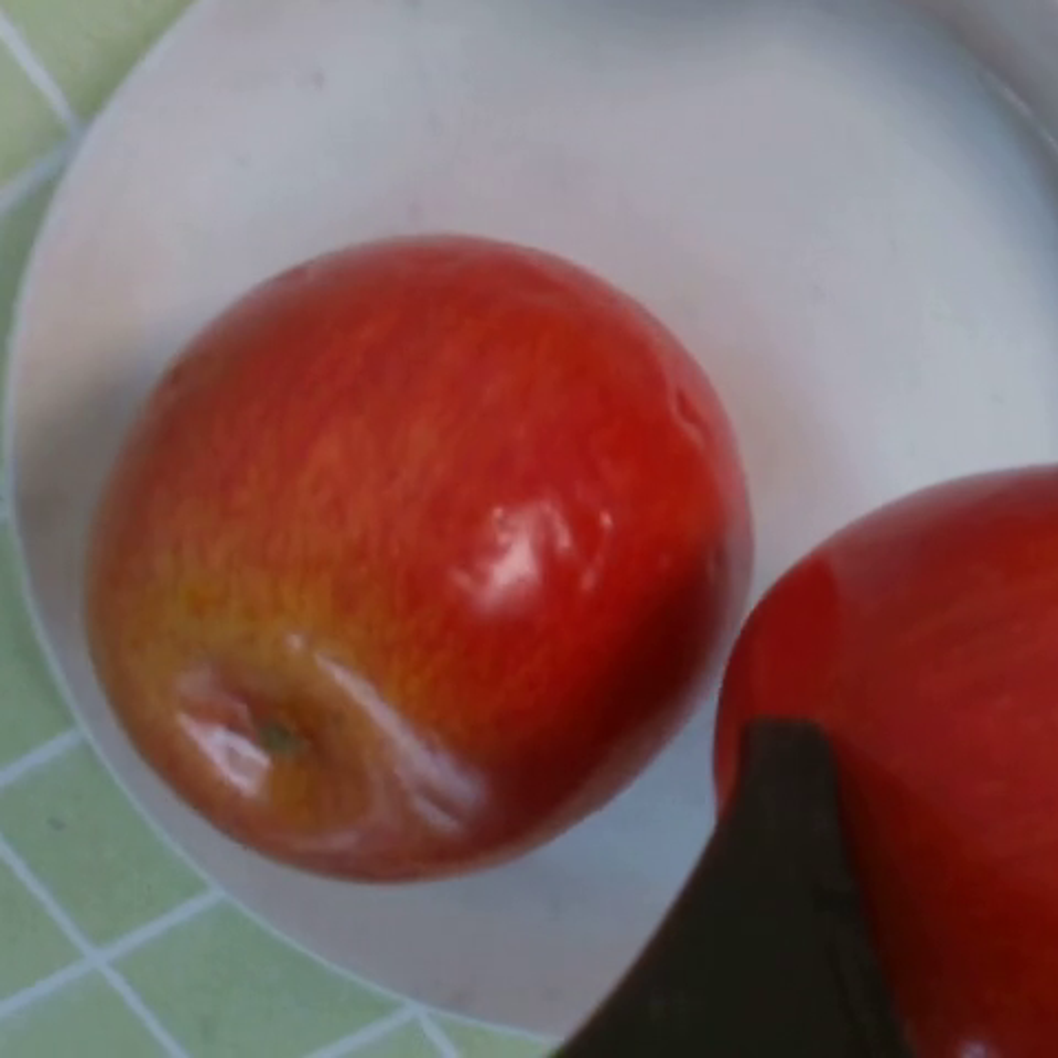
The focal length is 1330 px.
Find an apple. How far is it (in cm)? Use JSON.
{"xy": [419, 552], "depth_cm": 14.3}
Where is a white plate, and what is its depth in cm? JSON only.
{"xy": [937, 243], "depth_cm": 20.1}
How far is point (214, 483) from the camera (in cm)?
14.7
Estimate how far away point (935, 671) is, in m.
0.102
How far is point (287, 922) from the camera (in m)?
0.229
